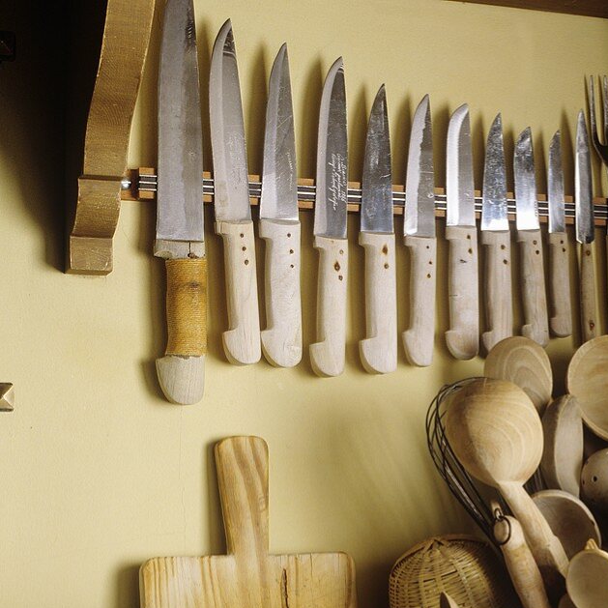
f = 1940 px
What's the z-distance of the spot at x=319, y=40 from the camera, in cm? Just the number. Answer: 191.3
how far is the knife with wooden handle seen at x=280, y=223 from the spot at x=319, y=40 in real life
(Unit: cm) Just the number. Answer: 20.1
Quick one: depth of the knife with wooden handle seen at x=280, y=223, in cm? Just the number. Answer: 185.6
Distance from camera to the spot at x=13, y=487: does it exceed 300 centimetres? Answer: no
